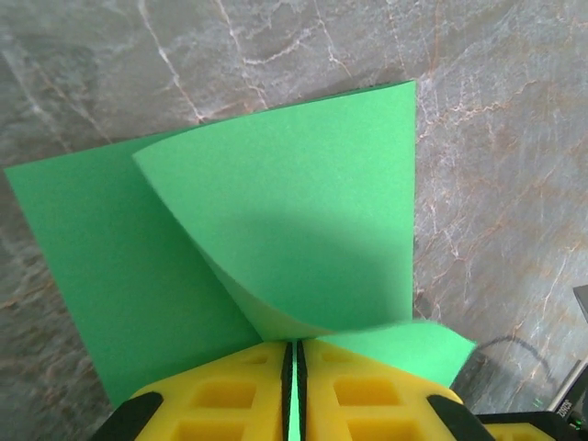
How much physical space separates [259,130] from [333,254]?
0.040m

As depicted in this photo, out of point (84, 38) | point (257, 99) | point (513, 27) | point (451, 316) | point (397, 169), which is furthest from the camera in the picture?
point (451, 316)

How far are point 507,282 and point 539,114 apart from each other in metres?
0.085

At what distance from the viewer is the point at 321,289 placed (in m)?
0.098

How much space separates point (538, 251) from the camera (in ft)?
0.685

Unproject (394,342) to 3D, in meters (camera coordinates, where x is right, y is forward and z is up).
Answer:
(0.036, 0.124, -0.042)

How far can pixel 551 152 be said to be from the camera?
0.185m

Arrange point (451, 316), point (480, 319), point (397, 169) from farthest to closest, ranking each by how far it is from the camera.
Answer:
1. point (480, 319)
2. point (451, 316)
3. point (397, 169)

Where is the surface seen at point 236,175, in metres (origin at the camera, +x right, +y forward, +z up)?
(-0.011, 0.075, 0.010)

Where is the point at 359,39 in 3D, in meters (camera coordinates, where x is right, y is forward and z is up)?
(0.017, 0.089, 0.045)

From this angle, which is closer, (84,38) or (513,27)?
(84,38)

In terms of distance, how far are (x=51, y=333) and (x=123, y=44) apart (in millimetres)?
50

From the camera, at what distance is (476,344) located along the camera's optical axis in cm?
18.3

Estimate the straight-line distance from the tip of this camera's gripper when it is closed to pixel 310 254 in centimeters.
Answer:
2.7

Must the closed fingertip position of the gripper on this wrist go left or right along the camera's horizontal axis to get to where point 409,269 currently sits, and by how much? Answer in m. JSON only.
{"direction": "right", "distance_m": 0.039}

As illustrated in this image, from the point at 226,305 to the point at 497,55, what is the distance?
0.129 meters

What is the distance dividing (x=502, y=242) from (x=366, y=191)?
0.360ft

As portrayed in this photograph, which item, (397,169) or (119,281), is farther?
(397,169)

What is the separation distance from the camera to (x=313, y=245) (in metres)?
0.093

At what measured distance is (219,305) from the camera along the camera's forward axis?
0.261 ft

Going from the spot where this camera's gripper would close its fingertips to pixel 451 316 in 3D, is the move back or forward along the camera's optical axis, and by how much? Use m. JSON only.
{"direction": "forward", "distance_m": 0.063}

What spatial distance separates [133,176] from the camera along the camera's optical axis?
0.063 metres

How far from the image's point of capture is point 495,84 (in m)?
0.134

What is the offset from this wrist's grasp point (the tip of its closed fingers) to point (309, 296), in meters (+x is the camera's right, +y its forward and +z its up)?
(0.004, 0.002, 0.015)

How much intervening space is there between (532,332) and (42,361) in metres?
0.276

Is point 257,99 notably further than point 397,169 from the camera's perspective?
No

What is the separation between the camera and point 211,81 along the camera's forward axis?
69 mm
